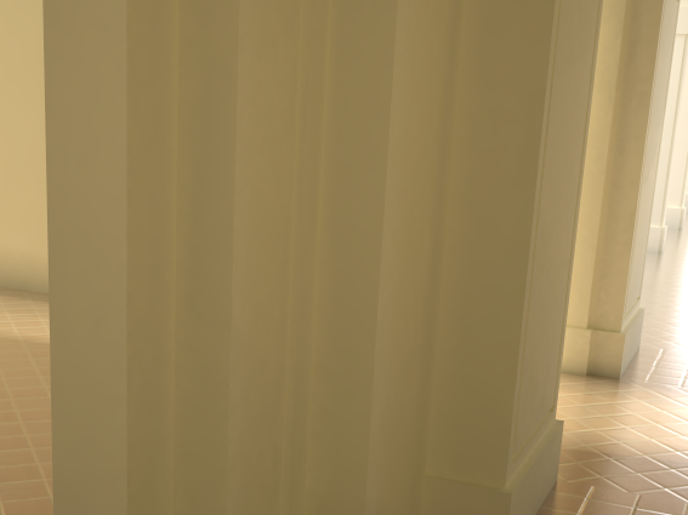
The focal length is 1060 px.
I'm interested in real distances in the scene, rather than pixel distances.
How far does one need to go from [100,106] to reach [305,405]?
173 cm

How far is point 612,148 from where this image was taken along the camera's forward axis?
9685 millimetres

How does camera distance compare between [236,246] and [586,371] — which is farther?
[586,371]

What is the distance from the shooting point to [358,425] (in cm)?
489

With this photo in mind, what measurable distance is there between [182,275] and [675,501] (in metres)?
4.09

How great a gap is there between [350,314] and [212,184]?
1.02 metres

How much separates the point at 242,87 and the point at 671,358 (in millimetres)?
7809

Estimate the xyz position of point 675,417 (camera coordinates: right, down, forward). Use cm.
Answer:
(273, 132, 869)

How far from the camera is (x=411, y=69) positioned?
4.84 meters

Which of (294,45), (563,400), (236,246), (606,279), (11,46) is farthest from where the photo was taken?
(11,46)

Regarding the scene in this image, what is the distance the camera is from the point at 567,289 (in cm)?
676

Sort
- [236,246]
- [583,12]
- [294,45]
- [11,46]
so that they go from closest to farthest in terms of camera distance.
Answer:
[236,246], [294,45], [583,12], [11,46]

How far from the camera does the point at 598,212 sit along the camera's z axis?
31.8 ft

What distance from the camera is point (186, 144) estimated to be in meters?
4.16

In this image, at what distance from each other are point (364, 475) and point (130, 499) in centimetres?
124

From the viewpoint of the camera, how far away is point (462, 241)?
18.5 ft

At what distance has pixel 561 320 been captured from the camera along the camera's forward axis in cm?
668

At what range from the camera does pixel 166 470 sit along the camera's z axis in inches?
171

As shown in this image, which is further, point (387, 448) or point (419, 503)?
point (419, 503)

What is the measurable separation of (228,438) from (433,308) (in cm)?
170

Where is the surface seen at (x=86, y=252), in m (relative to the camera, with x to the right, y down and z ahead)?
(-0.96, -0.02, 3.98)

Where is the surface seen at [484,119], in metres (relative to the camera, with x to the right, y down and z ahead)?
(0.71, -0.69, 5.51)

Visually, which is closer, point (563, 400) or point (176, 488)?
point (176, 488)
